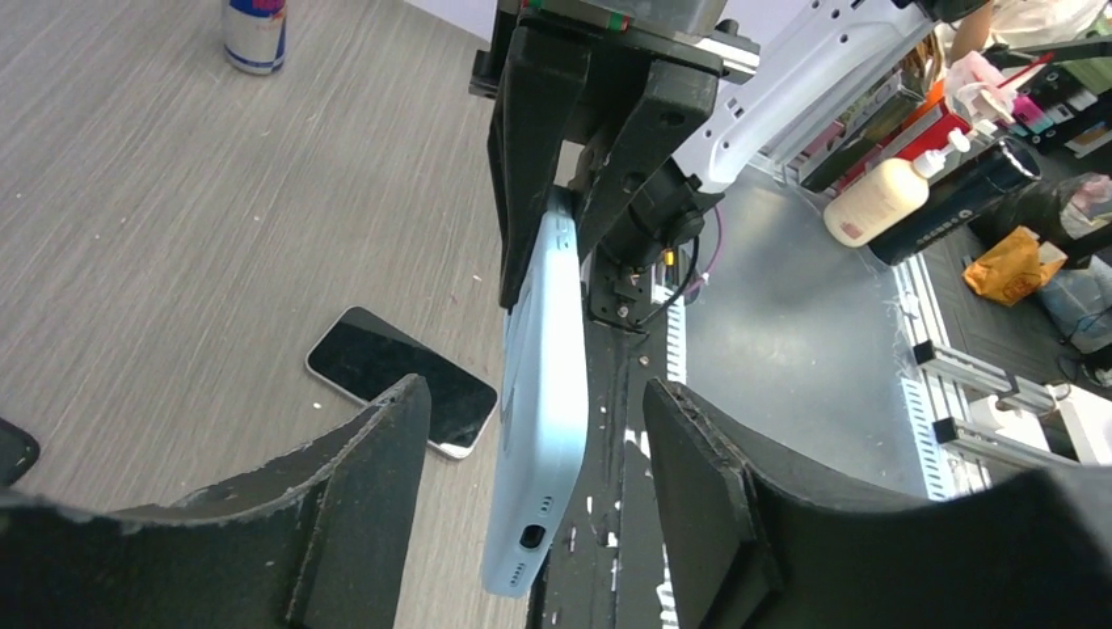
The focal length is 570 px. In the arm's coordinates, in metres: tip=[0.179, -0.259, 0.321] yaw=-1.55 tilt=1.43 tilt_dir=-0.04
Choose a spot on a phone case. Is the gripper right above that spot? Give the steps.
Phone case: pixel (542, 444)
Spot straight below the gripper: (543, 385)
Error right in the picture ≈ -0.005 m
Error up in the picture ≈ -0.022 m
Picture right, in the arm's axes = (cos(yaw), sin(yaw)) = (cos(-1.55), sin(-1.55)) = (0.021, -1.000)
Picture up, in the arm's axes = (-sin(yaw), cos(yaw)) = (1.000, 0.021)
Move = error right * picture right + error up * picture up = -0.005 * (0.021, -1.000) + (-0.022) * (1.000, 0.021) = (-0.022, 0.005) m
Target = tip + move = (0.179, -0.259) + (-0.022, 0.005) = (0.157, -0.254) m
Distance to move = sqrt((-0.022)^2 + 0.005^2) = 0.023 m
Lined up (within 0.02 m)? 0.023 >= 0.02, so no
